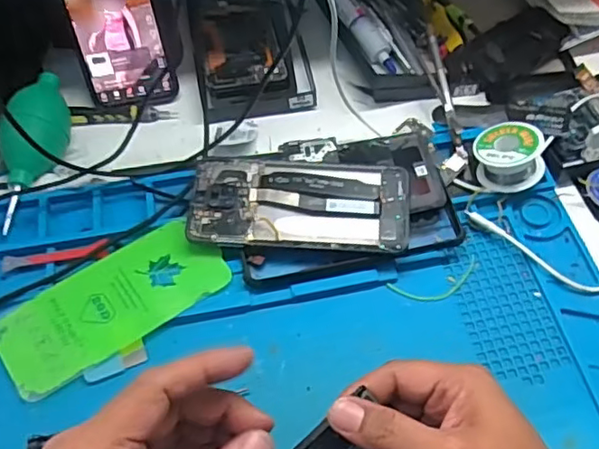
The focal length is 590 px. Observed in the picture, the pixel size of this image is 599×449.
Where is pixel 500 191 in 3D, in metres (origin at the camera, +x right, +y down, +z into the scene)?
(0.163, -0.027, 0.465)

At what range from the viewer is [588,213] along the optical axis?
47.6cm

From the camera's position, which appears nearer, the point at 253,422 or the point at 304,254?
the point at 253,422

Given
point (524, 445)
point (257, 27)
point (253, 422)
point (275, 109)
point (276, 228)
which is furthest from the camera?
point (257, 27)

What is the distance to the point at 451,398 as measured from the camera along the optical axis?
0.997ft

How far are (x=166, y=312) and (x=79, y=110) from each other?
22.2 centimetres

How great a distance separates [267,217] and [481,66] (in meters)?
0.261

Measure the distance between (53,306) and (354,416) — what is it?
242 mm

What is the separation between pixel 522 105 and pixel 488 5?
161 millimetres

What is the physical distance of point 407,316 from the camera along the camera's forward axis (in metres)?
0.417

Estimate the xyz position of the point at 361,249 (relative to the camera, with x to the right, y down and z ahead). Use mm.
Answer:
(46, 19, 428)

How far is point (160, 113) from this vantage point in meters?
0.548

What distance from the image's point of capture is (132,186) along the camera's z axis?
0.491 meters

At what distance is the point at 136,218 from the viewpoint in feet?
1.555

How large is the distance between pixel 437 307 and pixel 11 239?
1.066ft

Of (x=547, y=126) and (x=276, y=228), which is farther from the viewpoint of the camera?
(x=547, y=126)

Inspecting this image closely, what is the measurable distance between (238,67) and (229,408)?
0.343 m

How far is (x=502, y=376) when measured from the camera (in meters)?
0.389

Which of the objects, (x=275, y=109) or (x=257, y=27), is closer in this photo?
(x=275, y=109)

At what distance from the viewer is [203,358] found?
0.291 m

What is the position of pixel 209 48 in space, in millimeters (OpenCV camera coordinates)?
(-83, -163, 571)

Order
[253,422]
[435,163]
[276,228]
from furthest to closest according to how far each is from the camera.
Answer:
[435,163]
[276,228]
[253,422]

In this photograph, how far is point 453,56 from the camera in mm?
565
